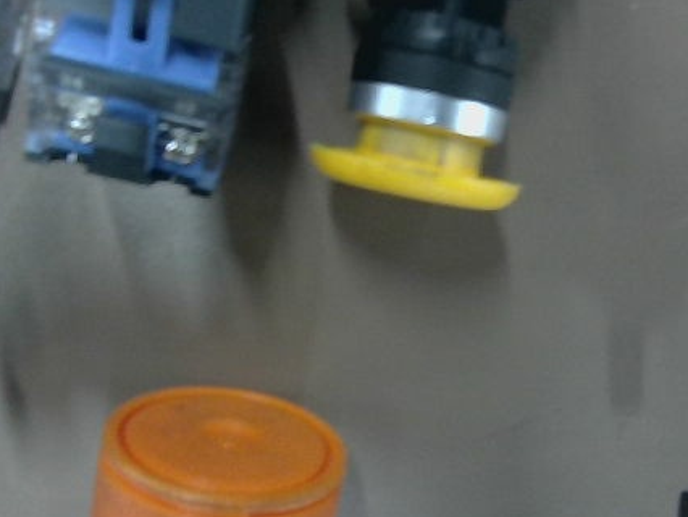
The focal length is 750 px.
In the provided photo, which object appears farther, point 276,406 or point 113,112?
point 276,406

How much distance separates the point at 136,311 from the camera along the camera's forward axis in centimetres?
18.3

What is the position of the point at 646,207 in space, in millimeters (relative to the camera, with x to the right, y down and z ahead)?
(73, -12, 176)

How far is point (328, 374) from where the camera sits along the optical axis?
0.188 metres

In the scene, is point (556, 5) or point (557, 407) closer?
point (556, 5)

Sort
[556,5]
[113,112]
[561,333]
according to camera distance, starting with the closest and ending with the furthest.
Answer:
1. [113,112]
2. [556,5]
3. [561,333]

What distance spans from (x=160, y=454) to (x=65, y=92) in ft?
0.241

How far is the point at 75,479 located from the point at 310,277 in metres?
0.081

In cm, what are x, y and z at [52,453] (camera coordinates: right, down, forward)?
(-7.3, 4.9, 19.3)

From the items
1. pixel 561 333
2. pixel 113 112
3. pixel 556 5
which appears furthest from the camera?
pixel 561 333

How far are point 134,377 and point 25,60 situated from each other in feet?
0.256

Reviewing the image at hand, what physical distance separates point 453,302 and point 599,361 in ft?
0.136

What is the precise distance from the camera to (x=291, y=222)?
177 millimetres

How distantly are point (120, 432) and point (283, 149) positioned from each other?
7.1 cm

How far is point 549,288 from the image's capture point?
182mm

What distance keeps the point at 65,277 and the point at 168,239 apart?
1.02 inches

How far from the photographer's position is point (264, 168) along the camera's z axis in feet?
0.570

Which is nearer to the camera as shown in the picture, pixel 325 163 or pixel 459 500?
pixel 325 163

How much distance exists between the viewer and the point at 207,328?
18.4 cm

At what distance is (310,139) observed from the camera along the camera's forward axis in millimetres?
172

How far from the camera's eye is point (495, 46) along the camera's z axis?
5.63 inches

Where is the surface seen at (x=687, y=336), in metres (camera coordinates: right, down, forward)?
(0.087, 0.020, 0.186)

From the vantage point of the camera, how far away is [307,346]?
18.6cm
